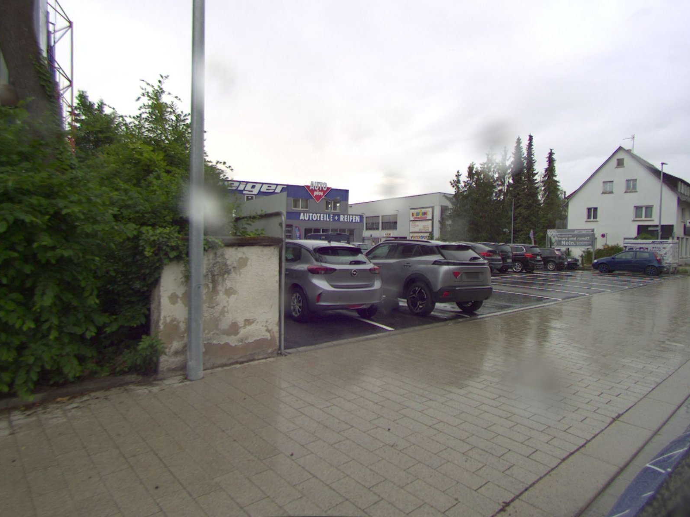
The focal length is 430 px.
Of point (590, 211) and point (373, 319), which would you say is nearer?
point (373, 319)

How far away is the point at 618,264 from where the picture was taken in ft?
91.6

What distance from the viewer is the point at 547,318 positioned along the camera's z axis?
364 inches

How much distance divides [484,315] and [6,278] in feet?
27.9

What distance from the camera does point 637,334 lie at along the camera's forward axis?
8.17 m

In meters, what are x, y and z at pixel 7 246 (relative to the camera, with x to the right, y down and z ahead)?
(-2.64, -0.09, 3.19)

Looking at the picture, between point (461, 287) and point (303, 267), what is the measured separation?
3237 mm

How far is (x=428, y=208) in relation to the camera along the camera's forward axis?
78233mm

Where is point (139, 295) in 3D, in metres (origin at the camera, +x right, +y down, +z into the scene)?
(-2.22, 0.39, 4.47)

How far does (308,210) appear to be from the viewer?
53312mm

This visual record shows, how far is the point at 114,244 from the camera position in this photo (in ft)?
15.1

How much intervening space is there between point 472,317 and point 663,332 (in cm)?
331

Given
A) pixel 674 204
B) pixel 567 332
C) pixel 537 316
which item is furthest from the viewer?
pixel 674 204

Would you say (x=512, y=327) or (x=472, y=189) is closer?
(x=512, y=327)

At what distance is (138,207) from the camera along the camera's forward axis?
4.49m

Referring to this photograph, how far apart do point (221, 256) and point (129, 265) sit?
108 centimetres

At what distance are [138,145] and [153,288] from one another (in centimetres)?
275

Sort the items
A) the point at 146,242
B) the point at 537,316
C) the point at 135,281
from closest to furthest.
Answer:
1. the point at 146,242
2. the point at 135,281
3. the point at 537,316

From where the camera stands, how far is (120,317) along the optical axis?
422 cm

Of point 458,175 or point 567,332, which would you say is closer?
point 567,332

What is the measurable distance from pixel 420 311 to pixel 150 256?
6.04 m

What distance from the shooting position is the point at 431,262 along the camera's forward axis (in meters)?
8.83

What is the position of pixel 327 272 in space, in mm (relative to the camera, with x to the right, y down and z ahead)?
(-312, 237, 7371)
